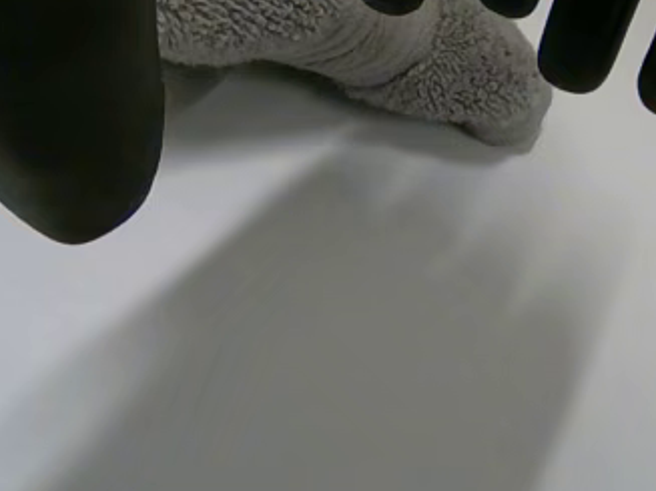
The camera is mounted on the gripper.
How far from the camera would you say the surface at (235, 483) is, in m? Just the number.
0.155
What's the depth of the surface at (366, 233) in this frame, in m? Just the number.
0.212
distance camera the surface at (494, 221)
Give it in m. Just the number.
0.236
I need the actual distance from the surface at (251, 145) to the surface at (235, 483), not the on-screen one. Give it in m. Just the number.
0.100
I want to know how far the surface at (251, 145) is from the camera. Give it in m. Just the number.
0.223
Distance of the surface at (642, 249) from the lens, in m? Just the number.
0.257
